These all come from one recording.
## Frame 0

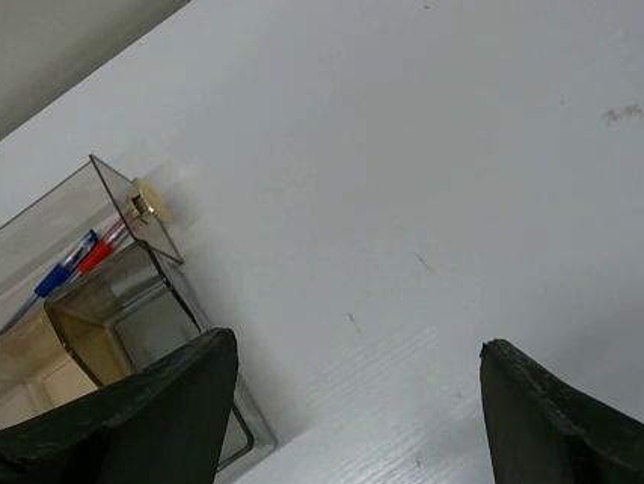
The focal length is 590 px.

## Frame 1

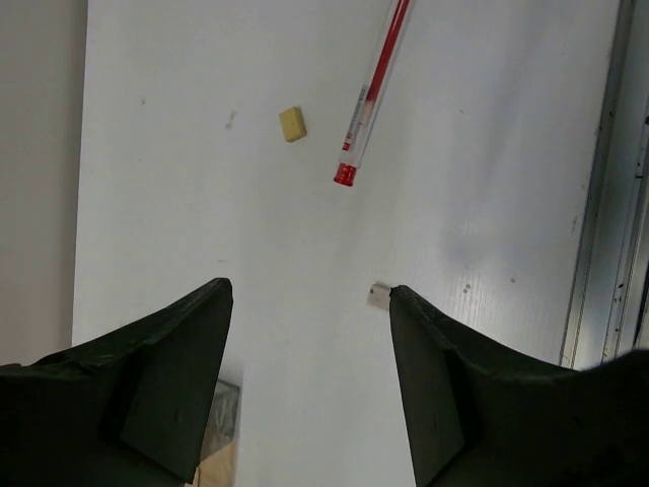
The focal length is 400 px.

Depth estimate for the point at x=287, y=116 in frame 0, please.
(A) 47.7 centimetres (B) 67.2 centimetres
(A) 47.7 centimetres
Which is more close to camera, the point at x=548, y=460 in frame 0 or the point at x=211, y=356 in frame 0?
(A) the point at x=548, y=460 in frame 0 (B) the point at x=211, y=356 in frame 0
(A) the point at x=548, y=460 in frame 0
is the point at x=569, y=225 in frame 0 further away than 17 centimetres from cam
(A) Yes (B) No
(A) Yes
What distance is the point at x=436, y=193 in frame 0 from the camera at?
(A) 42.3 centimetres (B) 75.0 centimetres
(A) 42.3 centimetres
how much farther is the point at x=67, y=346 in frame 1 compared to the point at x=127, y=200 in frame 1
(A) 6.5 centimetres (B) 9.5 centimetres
(B) 9.5 centimetres
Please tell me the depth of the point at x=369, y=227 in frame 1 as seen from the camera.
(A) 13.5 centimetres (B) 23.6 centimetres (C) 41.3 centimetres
(C) 41.3 centimetres
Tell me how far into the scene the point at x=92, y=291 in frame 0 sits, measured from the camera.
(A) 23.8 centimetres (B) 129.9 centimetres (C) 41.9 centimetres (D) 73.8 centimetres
(C) 41.9 centimetres
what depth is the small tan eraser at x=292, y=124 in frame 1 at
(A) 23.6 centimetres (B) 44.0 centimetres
(B) 44.0 centimetres
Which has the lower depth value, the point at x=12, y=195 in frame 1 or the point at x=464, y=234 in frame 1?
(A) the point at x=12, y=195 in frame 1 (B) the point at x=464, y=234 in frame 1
(B) the point at x=464, y=234 in frame 1
